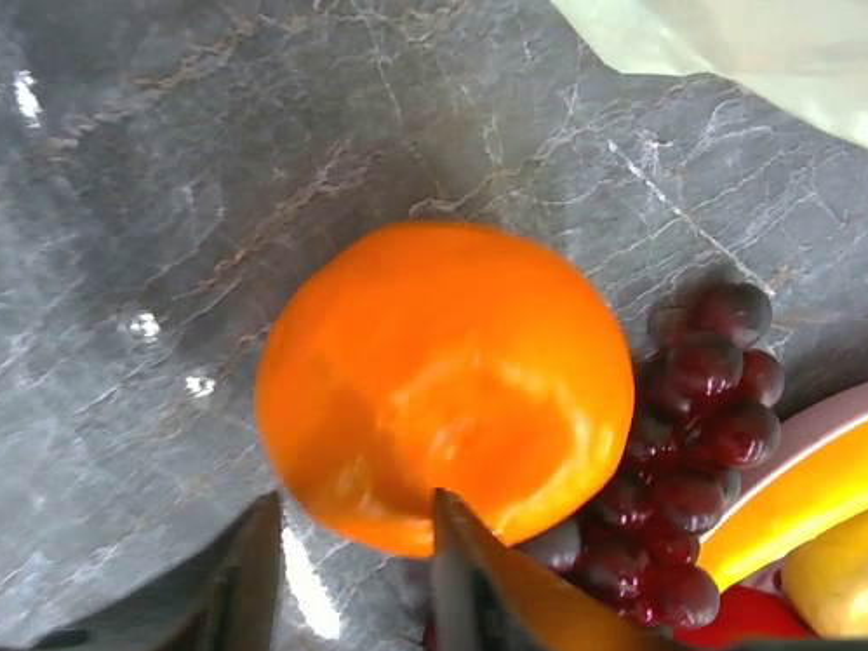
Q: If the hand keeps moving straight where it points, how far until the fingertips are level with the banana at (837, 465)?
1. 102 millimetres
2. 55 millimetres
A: 2
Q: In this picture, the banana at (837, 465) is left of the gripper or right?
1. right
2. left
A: 1
